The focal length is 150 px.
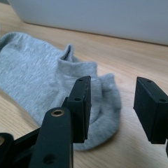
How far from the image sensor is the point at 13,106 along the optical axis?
0.536 ft

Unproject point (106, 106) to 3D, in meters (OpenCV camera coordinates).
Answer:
(0.017, 0.018, 0.117)

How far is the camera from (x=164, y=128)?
0.07 metres

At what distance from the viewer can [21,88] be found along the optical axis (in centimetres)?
16.7

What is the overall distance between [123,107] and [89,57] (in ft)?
0.26

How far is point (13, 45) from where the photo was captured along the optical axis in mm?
201

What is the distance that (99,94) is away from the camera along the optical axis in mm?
115

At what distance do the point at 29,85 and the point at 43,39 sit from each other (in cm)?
9.2

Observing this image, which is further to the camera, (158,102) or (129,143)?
(129,143)

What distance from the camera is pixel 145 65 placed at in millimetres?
158

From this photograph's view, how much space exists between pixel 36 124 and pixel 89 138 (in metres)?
0.05

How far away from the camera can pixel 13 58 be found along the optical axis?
19.2cm

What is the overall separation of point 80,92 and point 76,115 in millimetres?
12

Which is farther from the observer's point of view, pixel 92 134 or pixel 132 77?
pixel 132 77

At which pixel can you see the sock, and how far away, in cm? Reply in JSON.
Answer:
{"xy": [29, 73], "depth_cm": 17.5}

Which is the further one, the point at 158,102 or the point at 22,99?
the point at 22,99

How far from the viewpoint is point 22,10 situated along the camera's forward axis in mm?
250

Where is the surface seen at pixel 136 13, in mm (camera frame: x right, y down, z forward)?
(56, -74, 155)
